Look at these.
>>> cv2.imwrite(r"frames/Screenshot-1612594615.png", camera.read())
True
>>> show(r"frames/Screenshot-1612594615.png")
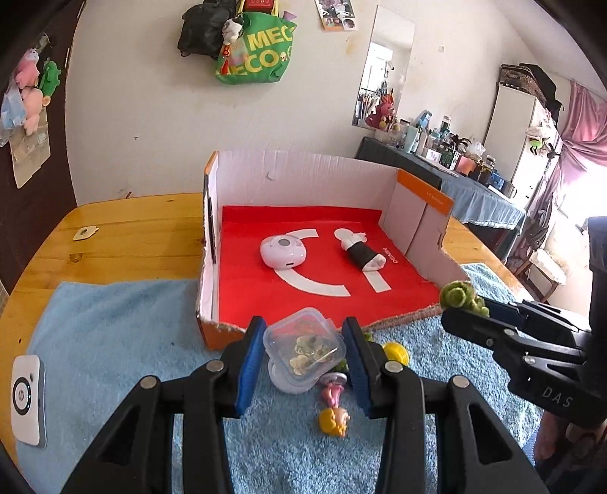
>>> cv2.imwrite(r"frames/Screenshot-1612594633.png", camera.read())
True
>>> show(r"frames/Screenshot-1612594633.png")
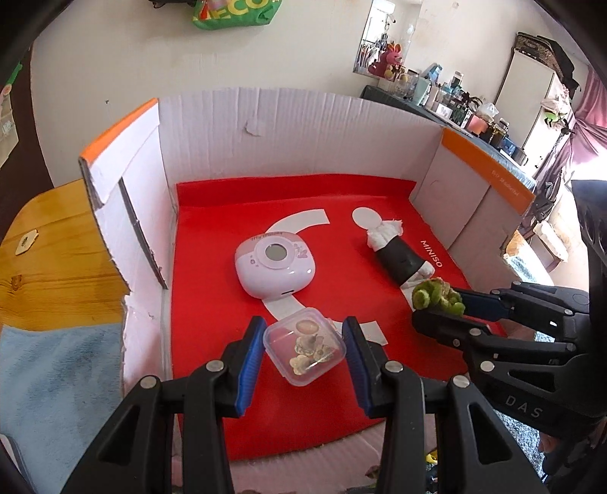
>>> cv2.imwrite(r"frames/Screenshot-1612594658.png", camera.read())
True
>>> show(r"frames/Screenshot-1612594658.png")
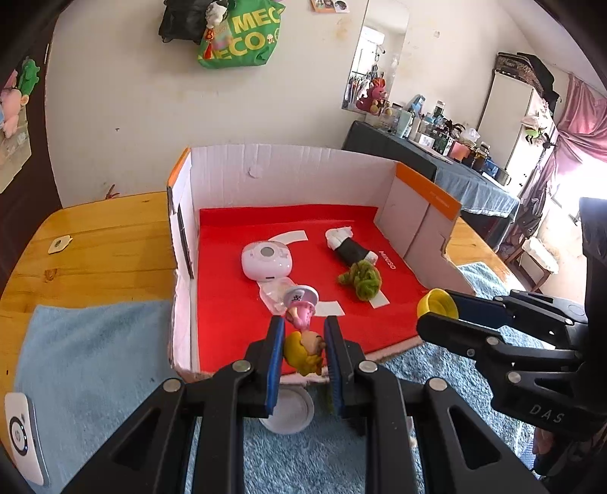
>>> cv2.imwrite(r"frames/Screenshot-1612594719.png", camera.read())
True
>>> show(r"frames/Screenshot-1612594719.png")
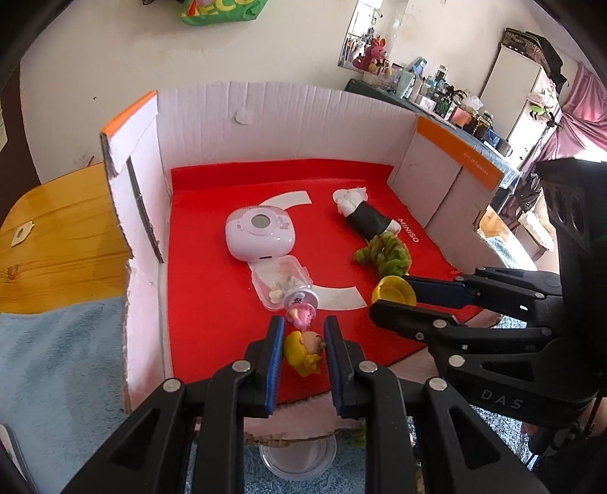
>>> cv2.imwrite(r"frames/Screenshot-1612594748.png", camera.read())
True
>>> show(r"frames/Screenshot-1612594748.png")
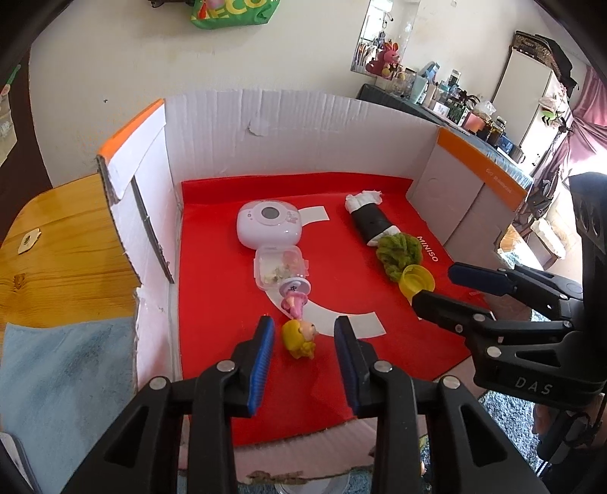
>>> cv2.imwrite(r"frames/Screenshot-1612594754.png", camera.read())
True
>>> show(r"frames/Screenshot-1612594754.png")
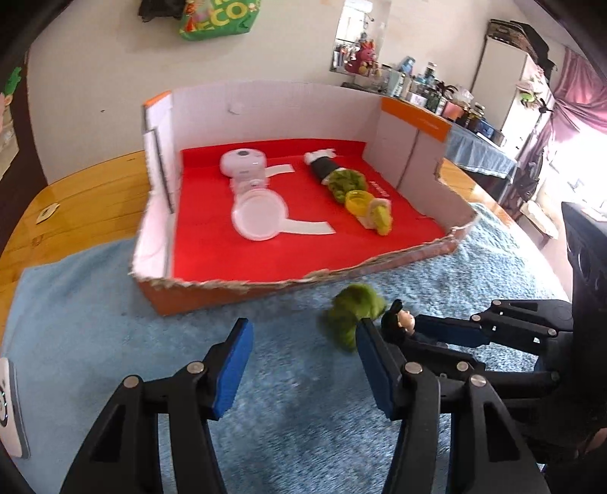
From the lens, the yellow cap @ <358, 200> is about 0.233 metres away.
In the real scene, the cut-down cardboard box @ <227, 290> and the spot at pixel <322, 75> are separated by 1.370 metres, point to point.
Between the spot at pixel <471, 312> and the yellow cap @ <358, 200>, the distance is 0.160 metres.
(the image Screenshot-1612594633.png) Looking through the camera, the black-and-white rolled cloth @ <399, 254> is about 0.176 metres away.
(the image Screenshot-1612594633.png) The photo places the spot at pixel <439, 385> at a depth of 0.067 metres.
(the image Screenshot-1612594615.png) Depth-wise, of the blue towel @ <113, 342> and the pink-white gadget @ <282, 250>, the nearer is the blue towel.
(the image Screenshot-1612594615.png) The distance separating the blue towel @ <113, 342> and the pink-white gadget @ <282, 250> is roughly 0.204 metres.
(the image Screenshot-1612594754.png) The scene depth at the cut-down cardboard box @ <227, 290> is 0.111 metres.
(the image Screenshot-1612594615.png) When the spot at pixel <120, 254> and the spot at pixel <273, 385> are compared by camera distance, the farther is the spot at pixel <120, 254>.
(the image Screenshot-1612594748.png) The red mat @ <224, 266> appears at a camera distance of 0.166 metres.
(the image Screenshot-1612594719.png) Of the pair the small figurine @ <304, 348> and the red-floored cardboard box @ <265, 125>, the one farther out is the red-floored cardboard box.
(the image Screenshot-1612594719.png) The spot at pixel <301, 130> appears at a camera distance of 0.201 metres.
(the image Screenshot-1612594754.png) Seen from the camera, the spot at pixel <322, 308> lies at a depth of 0.157 metres.
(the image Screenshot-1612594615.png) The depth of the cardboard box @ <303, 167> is 0.306 metres.
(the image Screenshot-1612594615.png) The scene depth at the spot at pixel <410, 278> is 0.282 metres.
